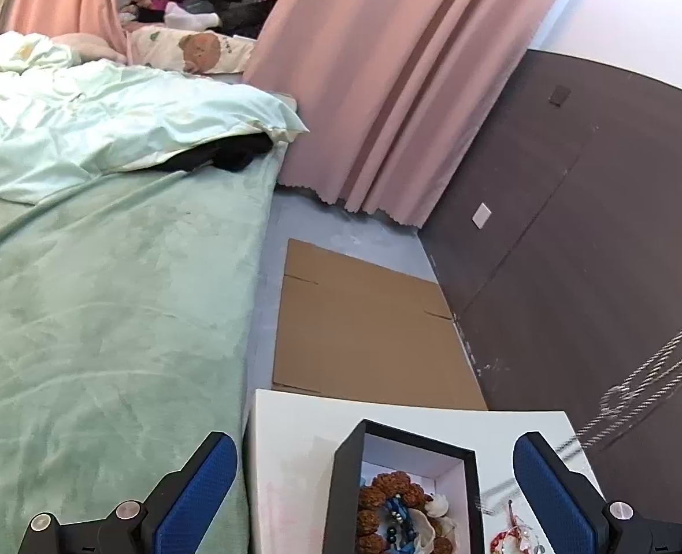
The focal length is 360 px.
The black box near <338, 510> sits 7.7 in from the camera.
Of the dark wall panel near <601, 222> and the spot at pixel <260, 543>, the one in front from the camera's view is the spot at pixel <260, 543>.
Judging by eye, the spot at pixel <247, 234> is 19.0 in from the camera.
The camera is separated from the spot at pixel <418, 188> by 62.5 in.
Between the spot at pixel <442, 164> and the spot at pixel <626, 115>, the lens is nearest to the spot at pixel <626, 115>.
Straight-line distance, the dark wall panel near <601, 222> to the black box near <338, 510>: 38.3 in.
